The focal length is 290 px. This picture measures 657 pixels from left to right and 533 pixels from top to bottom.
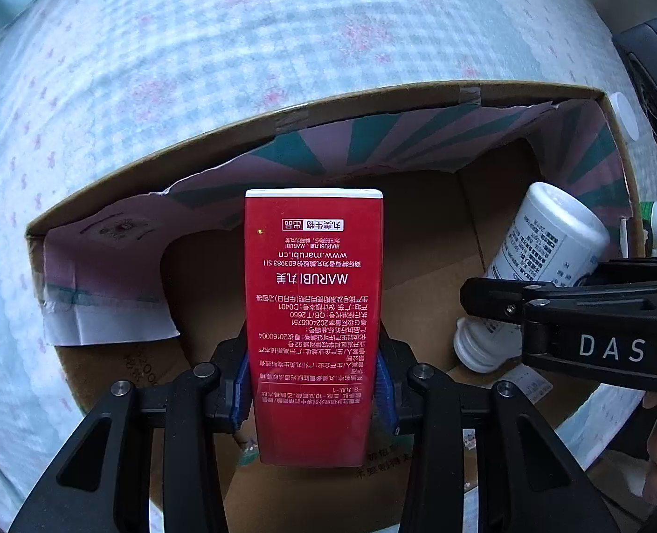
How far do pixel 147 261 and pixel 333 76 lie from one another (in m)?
0.169

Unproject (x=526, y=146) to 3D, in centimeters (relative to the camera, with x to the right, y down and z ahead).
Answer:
(16.8, -9.5, 18.2)

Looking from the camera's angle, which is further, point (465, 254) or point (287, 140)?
point (465, 254)

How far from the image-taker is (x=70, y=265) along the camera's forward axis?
8.1 centimetres

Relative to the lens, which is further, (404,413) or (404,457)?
(404,457)

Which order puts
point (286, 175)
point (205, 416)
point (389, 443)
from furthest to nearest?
1. point (389, 443)
2. point (286, 175)
3. point (205, 416)

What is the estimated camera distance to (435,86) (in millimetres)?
77

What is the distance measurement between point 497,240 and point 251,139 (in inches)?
7.30

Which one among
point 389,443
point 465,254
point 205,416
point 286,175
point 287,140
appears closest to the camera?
point 205,416

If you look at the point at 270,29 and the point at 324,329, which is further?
the point at 270,29

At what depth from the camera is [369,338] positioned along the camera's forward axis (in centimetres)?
8.3

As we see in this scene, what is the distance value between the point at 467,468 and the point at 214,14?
1.135 feet

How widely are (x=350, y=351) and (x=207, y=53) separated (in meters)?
0.216

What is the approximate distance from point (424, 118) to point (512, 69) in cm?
20.8

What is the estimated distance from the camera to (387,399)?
0.074 metres

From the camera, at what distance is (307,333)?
0.081 m

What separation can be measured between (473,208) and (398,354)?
14.0 centimetres

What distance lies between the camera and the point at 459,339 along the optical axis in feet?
0.560

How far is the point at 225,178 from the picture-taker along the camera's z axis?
3.65 inches

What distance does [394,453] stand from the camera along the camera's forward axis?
0.425 ft

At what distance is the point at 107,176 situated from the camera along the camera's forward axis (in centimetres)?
6.7

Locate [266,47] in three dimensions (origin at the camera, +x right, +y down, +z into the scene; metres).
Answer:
(-0.043, -0.157, 0.159)

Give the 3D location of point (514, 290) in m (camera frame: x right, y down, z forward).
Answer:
(0.083, 0.012, 0.108)
